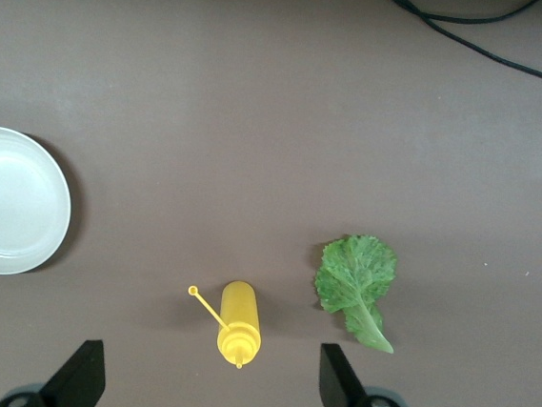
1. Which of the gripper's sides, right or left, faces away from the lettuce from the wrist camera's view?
Left
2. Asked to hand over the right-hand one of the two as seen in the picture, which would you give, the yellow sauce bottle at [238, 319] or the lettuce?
The lettuce
